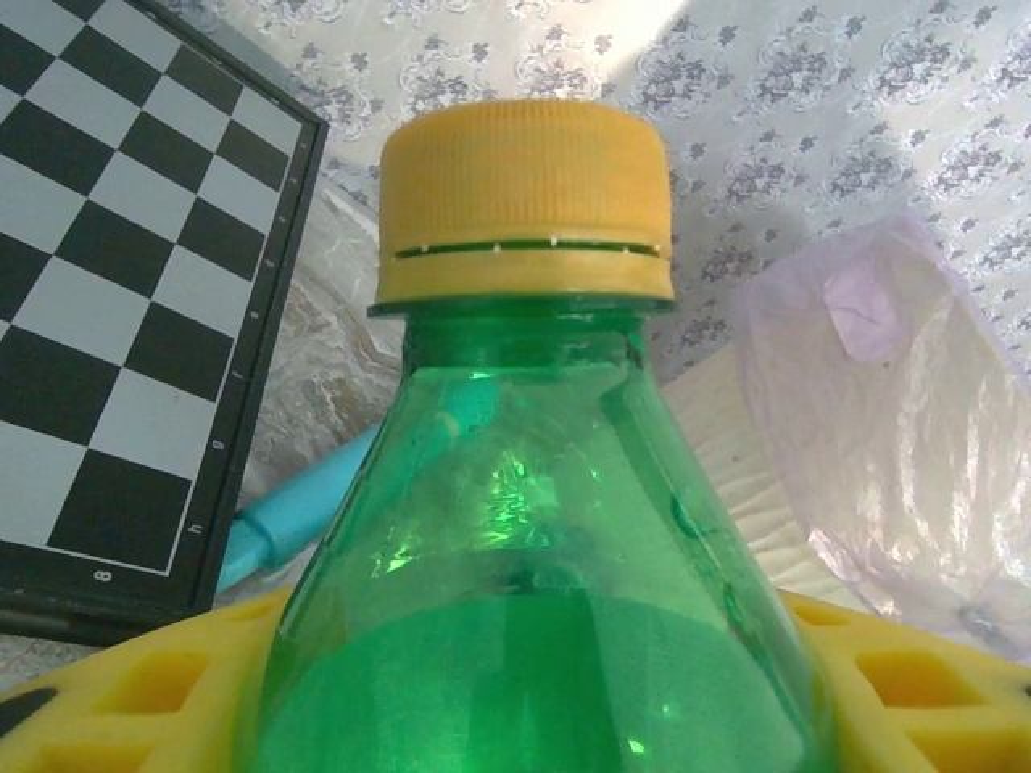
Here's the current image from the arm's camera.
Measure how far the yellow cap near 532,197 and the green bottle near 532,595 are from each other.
~3.3 centimeters
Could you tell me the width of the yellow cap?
I'd put it at 1.7 centimeters.
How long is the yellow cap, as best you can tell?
Roughly 2.9 centimeters.
